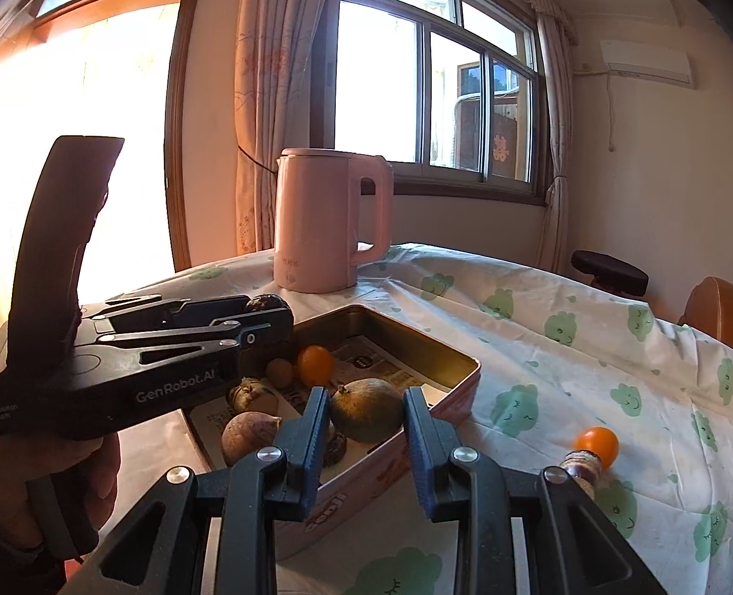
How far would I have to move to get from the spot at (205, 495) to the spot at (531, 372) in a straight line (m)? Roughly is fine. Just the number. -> 0.30
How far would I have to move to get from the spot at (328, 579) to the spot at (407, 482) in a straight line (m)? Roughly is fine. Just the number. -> 0.08
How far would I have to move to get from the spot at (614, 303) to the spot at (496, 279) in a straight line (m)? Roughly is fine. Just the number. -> 0.18
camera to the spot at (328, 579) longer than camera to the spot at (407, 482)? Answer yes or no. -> no
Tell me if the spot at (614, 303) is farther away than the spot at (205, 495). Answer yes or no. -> yes
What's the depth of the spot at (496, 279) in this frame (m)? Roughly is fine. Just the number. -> 0.40
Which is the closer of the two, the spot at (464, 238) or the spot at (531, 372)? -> spot at (531, 372)
